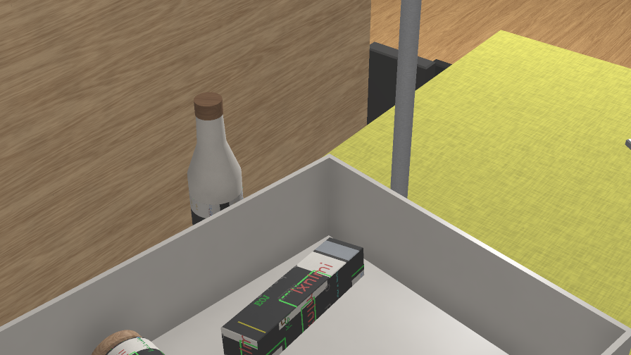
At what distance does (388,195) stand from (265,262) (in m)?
0.170

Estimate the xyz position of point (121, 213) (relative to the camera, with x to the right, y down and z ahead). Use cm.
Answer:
(-31.0, 5.7, 137.5)

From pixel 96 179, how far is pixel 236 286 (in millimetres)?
412

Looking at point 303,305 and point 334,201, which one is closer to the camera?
point 303,305

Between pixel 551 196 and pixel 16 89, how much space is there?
720 mm

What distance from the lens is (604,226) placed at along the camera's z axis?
109.5 cm

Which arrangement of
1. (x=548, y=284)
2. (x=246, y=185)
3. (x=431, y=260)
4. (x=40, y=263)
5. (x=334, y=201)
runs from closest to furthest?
(x=548, y=284)
(x=431, y=260)
(x=334, y=201)
(x=40, y=263)
(x=246, y=185)

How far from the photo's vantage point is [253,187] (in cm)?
164.3

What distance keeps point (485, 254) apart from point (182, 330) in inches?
13.32

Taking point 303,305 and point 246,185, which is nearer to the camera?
point 303,305

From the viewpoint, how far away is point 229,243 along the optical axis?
37.42 inches

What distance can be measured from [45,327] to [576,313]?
50.4 centimetres

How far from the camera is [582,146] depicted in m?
1.247

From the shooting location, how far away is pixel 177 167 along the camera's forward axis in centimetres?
144.4

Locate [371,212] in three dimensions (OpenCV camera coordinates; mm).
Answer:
(65, 40, 992)

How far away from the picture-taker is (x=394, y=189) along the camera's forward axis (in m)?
1.039

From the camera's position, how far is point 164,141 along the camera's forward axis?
139.5cm

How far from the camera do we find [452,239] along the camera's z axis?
90.6 centimetres

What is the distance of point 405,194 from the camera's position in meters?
1.045

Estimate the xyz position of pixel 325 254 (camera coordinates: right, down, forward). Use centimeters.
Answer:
(1.1, 8.2, 92.0)

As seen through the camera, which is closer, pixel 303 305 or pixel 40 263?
pixel 303 305

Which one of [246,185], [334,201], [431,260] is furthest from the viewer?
[246,185]

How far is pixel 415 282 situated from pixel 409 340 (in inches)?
3.11
